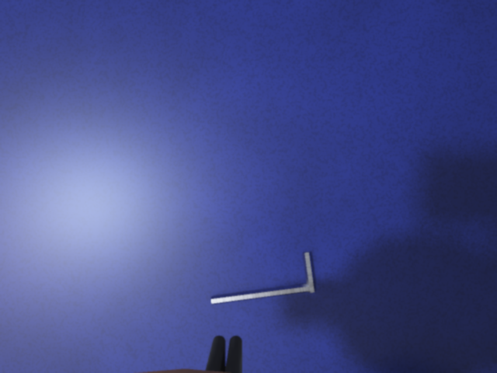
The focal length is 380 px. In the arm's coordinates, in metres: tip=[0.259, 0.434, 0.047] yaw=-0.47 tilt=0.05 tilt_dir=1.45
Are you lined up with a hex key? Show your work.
Hex key: pixel (276, 291)
Going straight down, the gripper lands at: (240, 298)
Error right in the image ≈ 0.019 m
Error up in the image ≈ 0.004 m
Image right, in the arm's axes = (cos(yaw), sin(yaw)) = (cos(-0.47), sin(-0.47)) = (0.892, -0.453)
Image up, in the arm's axes = (-sin(yaw), cos(yaw)) = (0.453, 0.892)
Move = error right × image right + error up × image up = 0.019 × (0.892, -0.453) + 0.004 × (0.453, 0.892) = (0.019, -0.005) m
New position = tip + move = (0.259, 0.434) + (0.019, -0.005) = (0.278, 0.429) m
Distance to move = √(0.019² + (-0.005)²) = 0.01965 m
Lined up (within 0.02 m)? 0.01965 < 0.02, so yes
